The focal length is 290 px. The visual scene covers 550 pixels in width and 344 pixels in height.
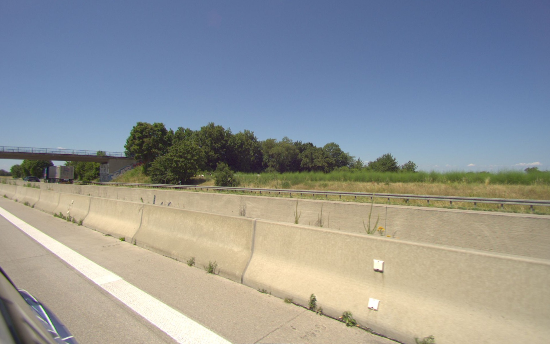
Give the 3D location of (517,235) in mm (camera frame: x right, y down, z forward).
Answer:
(3296, 836, 3812)

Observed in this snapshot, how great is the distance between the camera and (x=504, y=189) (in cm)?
2371

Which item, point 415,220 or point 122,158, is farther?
point 122,158

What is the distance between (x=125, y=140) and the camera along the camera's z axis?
3025 inches

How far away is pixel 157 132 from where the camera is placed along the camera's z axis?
215 feet

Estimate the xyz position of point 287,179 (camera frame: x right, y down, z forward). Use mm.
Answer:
(2507, 1283, 43371)

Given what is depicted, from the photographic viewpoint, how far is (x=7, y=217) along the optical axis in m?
10.1

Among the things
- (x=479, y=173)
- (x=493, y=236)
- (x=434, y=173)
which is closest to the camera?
(x=493, y=236)

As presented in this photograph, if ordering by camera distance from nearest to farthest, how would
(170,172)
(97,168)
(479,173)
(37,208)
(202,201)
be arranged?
(202,201)
(37,208)
(479,173)
(170,172)
(97,168)

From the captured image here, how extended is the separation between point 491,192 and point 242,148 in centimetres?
5693

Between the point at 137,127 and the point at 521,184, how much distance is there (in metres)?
67.0

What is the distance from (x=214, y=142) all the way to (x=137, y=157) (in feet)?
59.5

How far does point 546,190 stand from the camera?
21827 millimetres

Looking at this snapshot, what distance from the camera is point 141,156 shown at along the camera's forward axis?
6536cm

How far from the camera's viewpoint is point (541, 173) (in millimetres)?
24480

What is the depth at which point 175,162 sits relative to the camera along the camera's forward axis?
5042 cm

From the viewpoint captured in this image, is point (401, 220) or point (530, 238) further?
point (401, 220)

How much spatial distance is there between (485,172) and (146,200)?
3181 cm

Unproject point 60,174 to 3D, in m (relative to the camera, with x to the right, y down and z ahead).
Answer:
(-43.45, 0.75, 59.17)

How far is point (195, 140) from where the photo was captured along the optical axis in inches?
2817

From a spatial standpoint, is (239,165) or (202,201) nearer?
(202,201)

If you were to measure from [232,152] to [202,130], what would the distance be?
9.53 m

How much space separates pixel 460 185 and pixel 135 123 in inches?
2497
